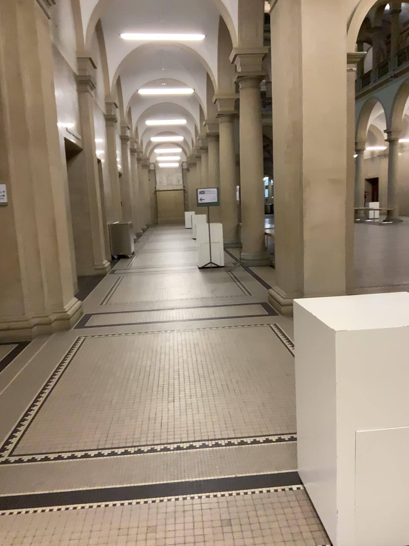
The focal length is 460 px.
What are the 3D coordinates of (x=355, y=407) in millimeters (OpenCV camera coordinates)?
(600, 542, 1816)

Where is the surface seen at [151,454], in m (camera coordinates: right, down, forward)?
(-0.33, 1.11, 2.77)

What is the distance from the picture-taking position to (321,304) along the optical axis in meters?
2.18

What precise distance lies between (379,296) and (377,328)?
0.55 meters

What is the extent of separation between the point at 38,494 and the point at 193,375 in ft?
5.78

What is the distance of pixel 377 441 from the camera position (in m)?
1.85

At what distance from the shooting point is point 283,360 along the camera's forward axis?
14.1ft

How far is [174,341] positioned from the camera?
195 inches

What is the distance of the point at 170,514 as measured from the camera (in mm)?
2232

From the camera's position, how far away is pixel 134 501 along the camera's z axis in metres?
2.34

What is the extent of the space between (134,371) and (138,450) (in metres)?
1.36

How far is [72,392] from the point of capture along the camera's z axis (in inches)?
147

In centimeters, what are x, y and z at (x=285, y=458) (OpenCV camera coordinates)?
(47, 110, 267)

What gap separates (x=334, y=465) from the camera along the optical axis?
187cm

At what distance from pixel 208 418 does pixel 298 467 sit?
0.94 meters

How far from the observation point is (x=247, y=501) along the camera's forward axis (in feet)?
7.54

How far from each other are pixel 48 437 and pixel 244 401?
1.41m
